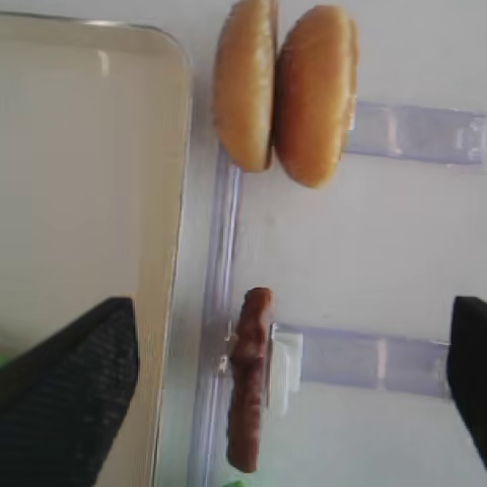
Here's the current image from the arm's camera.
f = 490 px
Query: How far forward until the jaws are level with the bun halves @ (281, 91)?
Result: 5 in.
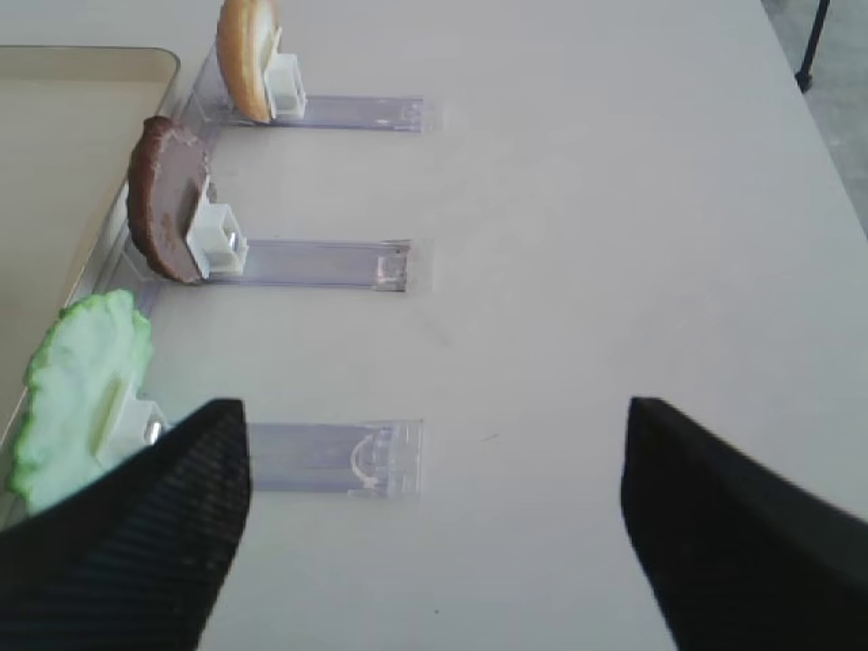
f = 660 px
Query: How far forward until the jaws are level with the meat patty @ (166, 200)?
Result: 9 in.
